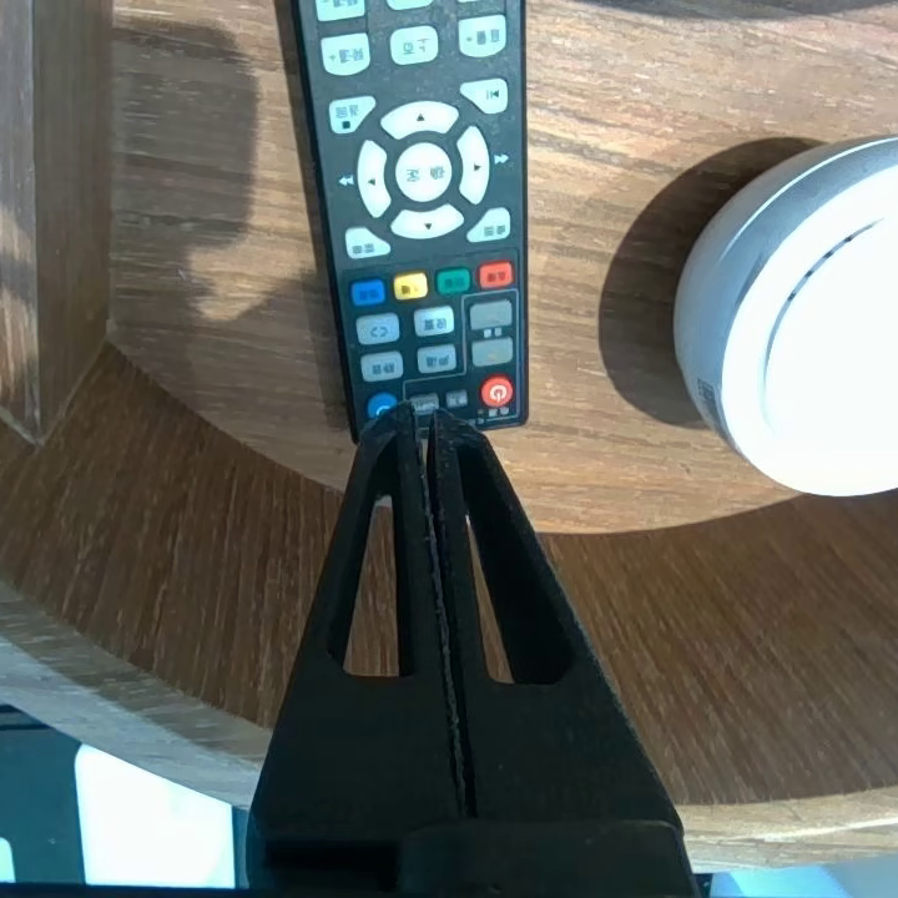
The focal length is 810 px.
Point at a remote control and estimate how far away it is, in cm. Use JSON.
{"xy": [413, 64], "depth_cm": 17.1}
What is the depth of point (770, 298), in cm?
16.6
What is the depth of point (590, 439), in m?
0.241
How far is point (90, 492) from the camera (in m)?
0.167
